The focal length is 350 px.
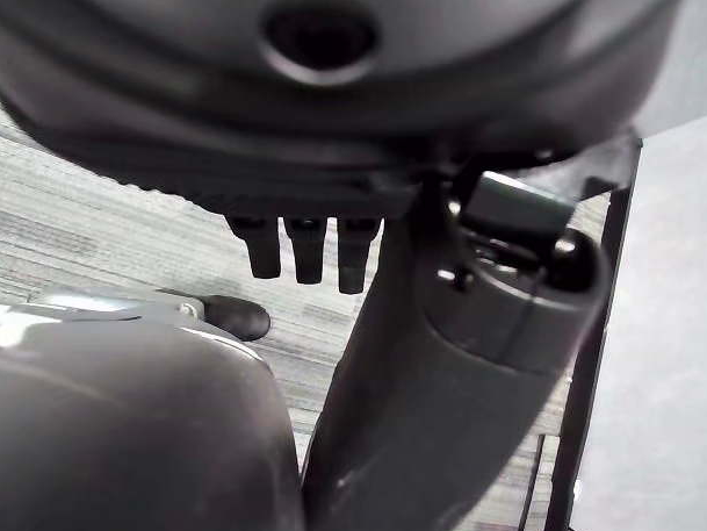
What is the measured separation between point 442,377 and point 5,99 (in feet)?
0.28

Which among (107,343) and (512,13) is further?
(107,343)

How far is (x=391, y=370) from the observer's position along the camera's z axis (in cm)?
6.5

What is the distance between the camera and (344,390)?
3.17 inches

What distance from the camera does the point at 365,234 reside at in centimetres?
13.0

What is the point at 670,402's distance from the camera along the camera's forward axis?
0.59 metres

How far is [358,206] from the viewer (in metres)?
0.07

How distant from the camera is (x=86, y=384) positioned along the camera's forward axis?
0.10 metres

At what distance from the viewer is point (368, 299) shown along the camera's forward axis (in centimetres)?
8.2

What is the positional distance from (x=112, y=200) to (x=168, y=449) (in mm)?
596

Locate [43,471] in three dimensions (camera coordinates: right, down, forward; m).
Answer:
(-0.064, 0.043, 0.069)

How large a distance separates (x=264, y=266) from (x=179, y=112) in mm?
112

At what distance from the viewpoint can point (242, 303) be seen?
59.1 centimetres

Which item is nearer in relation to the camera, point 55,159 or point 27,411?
point 27,411

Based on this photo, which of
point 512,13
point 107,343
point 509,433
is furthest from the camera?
point 107,343

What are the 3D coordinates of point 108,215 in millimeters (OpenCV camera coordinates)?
(-386, -78, 549)

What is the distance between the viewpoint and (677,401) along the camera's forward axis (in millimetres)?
581

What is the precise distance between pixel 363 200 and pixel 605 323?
0.89 m

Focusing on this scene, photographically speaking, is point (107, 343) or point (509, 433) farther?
point (107, 343)

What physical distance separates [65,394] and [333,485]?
0.07m

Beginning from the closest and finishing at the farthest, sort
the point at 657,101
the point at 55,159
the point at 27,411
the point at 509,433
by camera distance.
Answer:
the point at 509,433, the point at 27,411, the point at 55,159, the point at 657,101

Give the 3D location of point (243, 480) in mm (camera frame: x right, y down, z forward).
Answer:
(-28, 54, 85)

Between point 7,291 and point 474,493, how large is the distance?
2.271 feet
